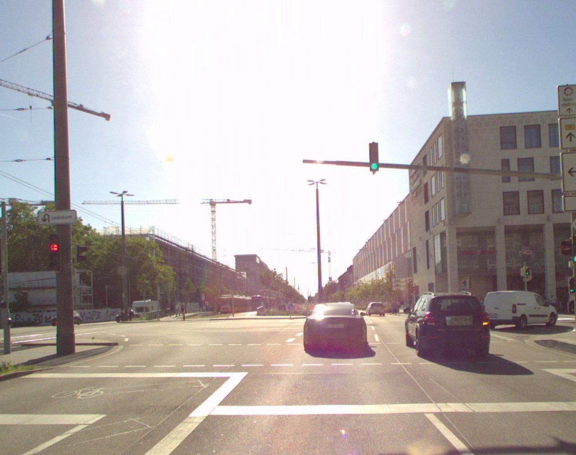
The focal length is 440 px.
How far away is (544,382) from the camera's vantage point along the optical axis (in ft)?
23.8

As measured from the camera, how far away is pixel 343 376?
8423mm

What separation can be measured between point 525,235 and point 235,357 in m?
46.8

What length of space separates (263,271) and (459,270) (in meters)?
23.3

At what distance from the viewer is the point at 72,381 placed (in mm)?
8610

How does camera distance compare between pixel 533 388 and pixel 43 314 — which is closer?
pixel 533 388

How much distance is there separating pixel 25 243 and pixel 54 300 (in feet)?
50.0

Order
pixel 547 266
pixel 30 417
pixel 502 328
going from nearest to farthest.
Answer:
pixel 30 417 → pixel 502 328 → pixel 547 266

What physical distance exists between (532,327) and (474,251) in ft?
91.4

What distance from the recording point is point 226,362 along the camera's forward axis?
10.8m

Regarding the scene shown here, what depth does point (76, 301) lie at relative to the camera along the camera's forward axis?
7705 cm

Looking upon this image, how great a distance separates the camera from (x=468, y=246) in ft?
162

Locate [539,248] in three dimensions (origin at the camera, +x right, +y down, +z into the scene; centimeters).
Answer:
(2850, 231, 4824)

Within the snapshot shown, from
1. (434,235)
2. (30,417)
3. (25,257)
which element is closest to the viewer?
(30,417)

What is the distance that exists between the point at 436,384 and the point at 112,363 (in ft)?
26.6

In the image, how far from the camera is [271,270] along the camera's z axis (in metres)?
54.4

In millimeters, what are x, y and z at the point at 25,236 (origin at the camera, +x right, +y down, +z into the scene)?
(-46891, 2095, 82701)

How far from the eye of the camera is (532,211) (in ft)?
151

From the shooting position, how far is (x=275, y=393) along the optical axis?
7056mm

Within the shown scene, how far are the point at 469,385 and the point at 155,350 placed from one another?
394 inches

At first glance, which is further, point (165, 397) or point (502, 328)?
point (502, 328)

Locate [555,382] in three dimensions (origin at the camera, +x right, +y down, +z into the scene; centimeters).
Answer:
(485, 275, 734)

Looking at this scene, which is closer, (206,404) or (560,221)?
(206,404)
